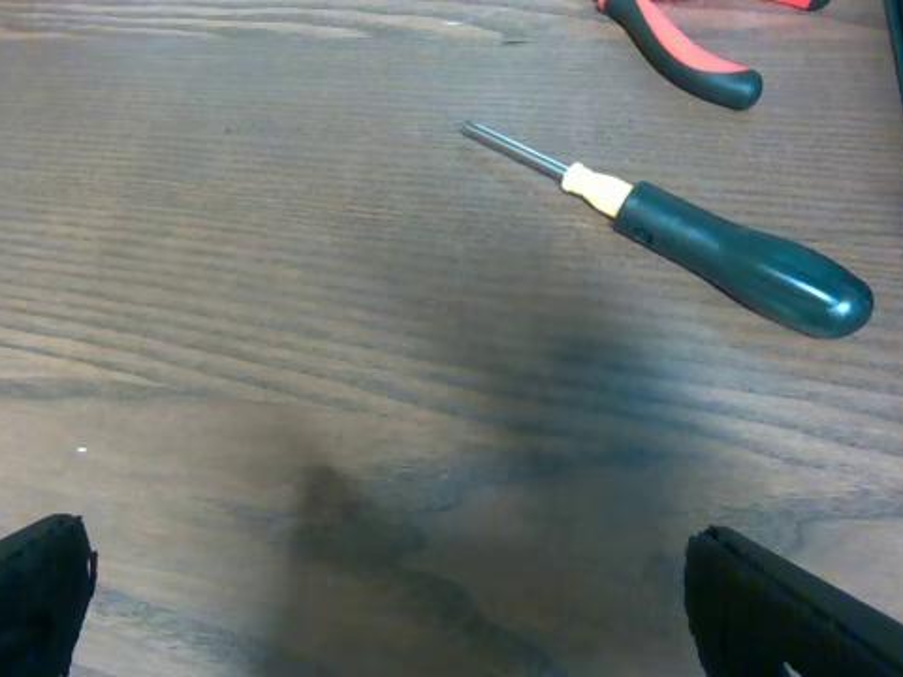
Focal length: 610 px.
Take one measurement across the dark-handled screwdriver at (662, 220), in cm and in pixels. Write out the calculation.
Actual size ≈ 15.1 cm
Endpoints: (465, 121), (864, 321)
Size in the image = √((864 - 465)² + (321 - 121)²) = 446 px
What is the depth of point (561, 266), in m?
0.209
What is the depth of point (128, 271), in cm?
23.3
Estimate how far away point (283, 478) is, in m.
0.187
